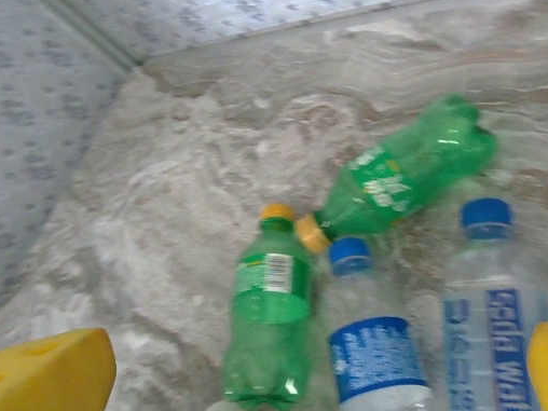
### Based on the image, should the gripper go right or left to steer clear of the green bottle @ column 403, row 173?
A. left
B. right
A.

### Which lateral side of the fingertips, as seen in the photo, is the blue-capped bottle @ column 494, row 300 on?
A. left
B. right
B.

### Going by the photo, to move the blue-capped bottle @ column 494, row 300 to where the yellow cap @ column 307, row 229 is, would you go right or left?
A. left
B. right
A.

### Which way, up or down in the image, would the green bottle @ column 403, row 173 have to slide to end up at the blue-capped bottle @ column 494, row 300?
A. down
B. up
A.

